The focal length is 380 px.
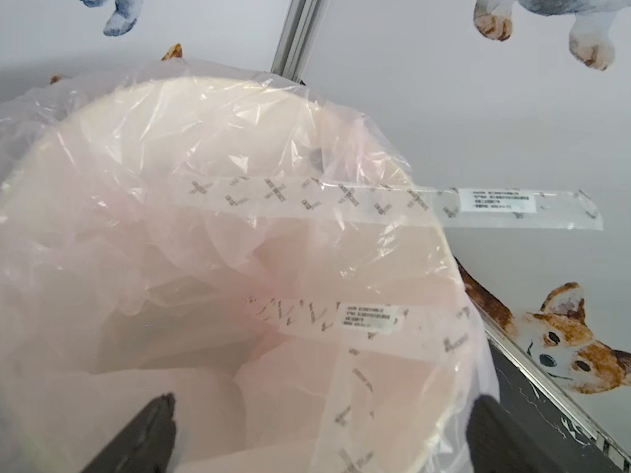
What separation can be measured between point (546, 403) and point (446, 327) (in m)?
0.410

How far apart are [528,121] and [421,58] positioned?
0.476ft

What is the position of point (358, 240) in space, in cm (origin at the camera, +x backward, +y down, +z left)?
(-19.4, 0.1, -2.2)

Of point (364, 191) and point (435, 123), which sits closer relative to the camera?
point (364, 191)

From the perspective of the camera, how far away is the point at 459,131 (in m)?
0.470

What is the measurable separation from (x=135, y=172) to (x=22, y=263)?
2.36 inches

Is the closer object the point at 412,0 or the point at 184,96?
the point at 184,96

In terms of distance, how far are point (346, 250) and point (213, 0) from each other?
357 mm

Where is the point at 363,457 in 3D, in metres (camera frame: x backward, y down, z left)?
(-0.135, 0.069, -0.016)

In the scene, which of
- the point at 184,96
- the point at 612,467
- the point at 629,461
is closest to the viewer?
the point at 184,96

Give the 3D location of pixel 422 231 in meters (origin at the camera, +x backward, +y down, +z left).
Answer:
(-0.188, -0.003, -0.053)

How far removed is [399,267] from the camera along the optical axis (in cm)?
18.7

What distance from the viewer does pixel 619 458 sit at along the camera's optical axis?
1.617ft

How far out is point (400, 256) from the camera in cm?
18.8

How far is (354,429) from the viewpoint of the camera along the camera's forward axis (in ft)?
0.475

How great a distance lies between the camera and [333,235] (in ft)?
0.641

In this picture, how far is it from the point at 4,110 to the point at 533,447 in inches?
7.61

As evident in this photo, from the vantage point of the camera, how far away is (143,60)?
400 millimetres

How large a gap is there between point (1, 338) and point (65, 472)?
39 millimetres

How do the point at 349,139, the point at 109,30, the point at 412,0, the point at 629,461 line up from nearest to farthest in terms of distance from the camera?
the point at 349,139 < the point at 109,30 < the point at 412,0 < the point at 629,461

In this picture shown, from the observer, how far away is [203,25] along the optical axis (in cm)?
42.4

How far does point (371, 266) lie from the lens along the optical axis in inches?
7.58

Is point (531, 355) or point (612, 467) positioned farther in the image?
point (531, 355)
